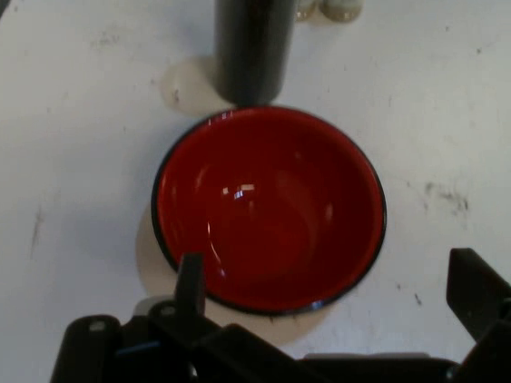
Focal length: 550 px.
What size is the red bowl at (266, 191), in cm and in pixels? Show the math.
Physical size: about 15.7 cm
Edges: (152, 211), (385, 211)
Size in pixels = 385 - 152 = 233 px
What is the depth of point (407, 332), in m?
0.38
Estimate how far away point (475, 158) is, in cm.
45.1
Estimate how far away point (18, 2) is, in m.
0.54
